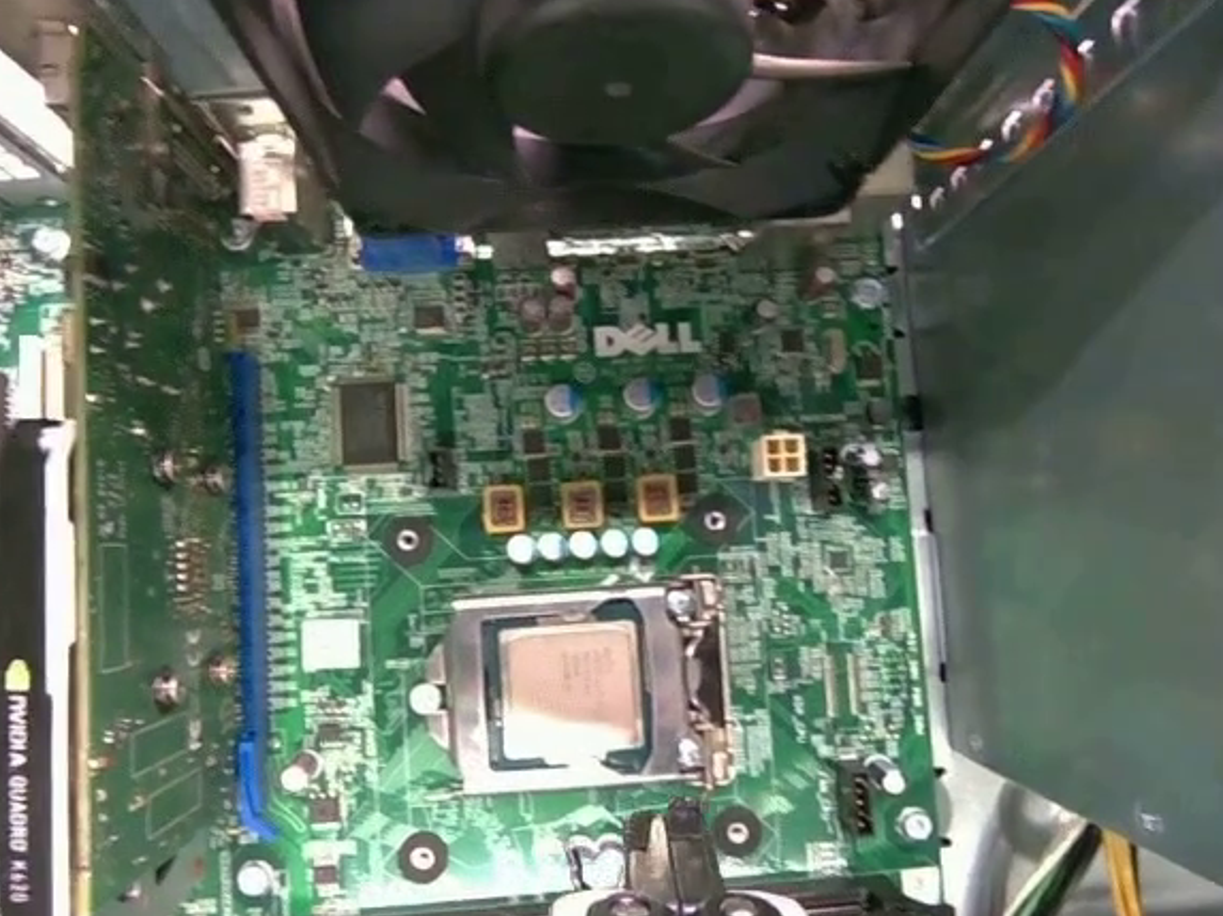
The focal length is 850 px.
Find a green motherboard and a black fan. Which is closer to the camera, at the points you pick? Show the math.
Green motherboard: pixel (479, 558), depth ≈ 20.6 cm
Black fan: pixel (464, 97), depth ≈ 13.5 cm
Compare the depths: 13.5 < 20.6
Closer to the camera: black fan
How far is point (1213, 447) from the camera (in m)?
0.125
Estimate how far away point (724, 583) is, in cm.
20.9
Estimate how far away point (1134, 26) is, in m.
0.134
